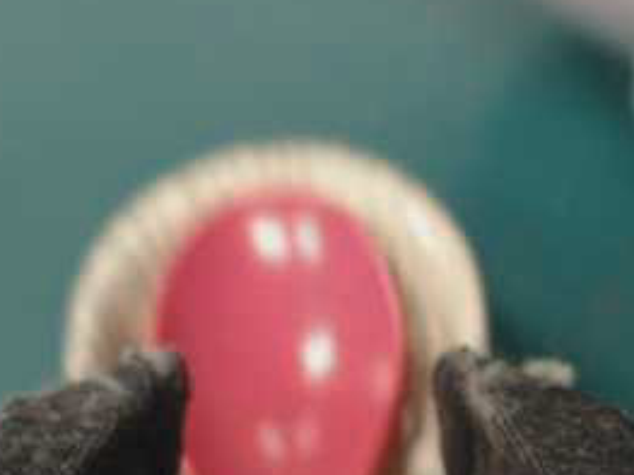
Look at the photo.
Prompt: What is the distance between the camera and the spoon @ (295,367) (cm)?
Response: 22.7 centimeters

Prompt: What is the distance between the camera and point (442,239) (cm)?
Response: 23.5 centimeters

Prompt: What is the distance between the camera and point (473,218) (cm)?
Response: 28.1 centimeters

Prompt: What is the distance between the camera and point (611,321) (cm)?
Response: 26.0 centimeters

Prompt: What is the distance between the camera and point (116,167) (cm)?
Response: 30.0 centimeters

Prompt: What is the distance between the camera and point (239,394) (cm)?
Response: 22.5 centimeters

